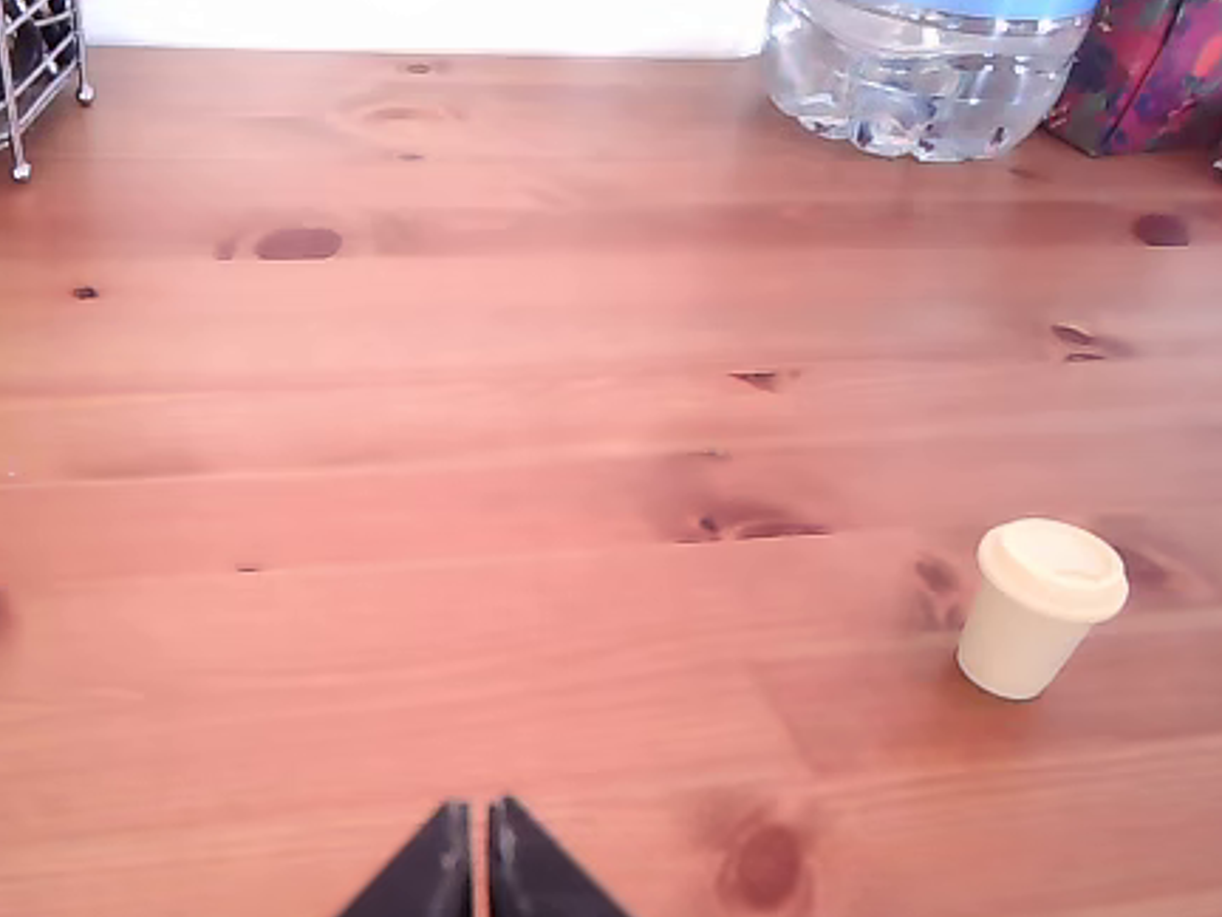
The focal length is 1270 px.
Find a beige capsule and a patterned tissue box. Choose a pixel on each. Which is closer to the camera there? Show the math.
Beige capsule: pixel (1039, 604), depth ≈ 32.9 cm
Patterned tissue box: pixel (1206, 12), depth ≈ 63.0 cm
Comparison: 32.9 < 63.0
Closer to the camera: beige capsule
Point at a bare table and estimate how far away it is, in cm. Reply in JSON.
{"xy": [222, 663], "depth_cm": 34.1}
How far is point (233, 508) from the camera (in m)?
0.391
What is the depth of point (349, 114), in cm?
63.2
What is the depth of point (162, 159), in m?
0.574
